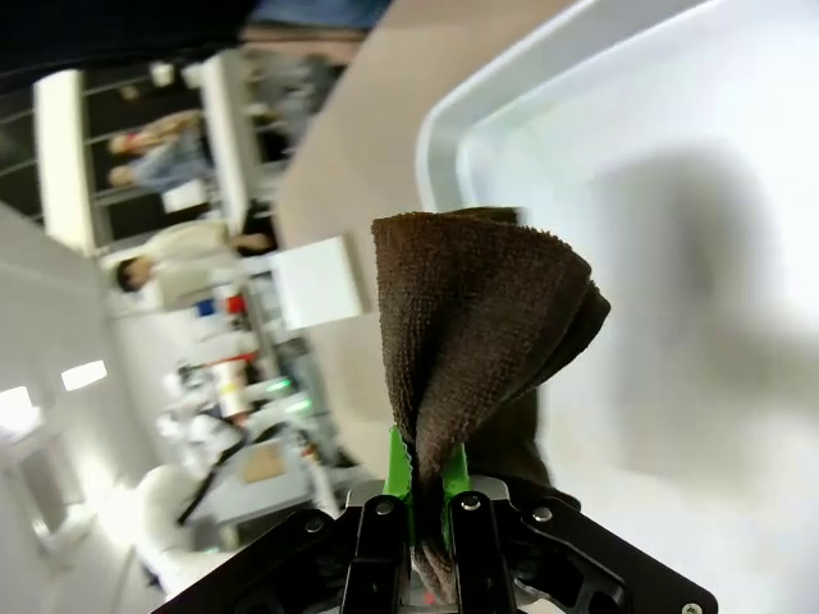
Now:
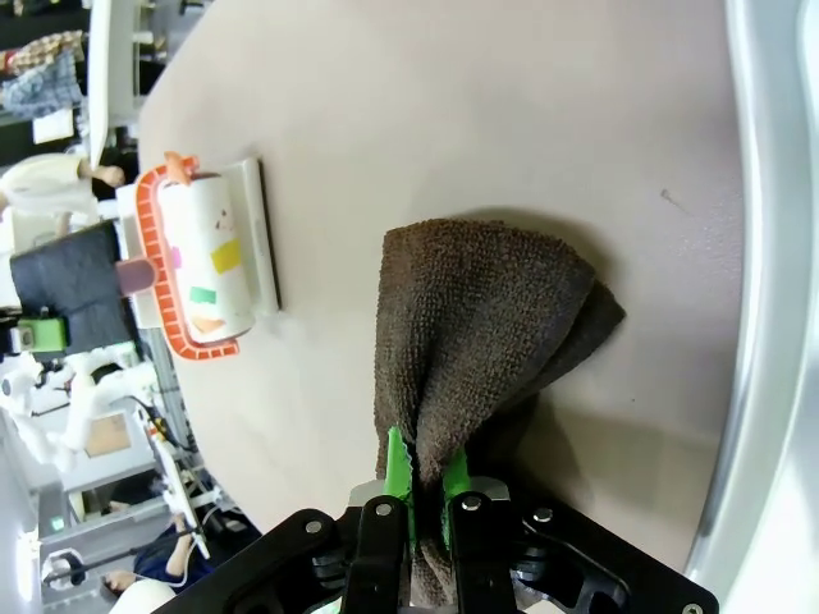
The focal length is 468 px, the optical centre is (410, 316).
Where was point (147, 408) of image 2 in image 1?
[302, 432]
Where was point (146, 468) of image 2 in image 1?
[300, 499]
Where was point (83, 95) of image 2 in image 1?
[210, 167]
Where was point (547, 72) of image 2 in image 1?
[421, 192]
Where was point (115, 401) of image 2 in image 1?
[270, 428]
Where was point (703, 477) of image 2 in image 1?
hidden
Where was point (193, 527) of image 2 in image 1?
hidden
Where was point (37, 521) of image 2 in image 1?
[192, 550]
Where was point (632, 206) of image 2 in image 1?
hidden
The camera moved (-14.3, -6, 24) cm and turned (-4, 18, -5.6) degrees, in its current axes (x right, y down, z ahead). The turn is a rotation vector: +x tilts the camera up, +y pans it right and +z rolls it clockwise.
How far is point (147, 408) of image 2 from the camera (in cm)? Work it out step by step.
Match in image 1: (302, 432)
Lens distortion: too large to triangulate
Depth by eye ≈ 207.4 cm
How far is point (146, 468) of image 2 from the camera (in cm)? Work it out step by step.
Match in image 1: (300, 499)
Lens distortion: too large to triangulate
Depth by eye ≈ 443.6 cm
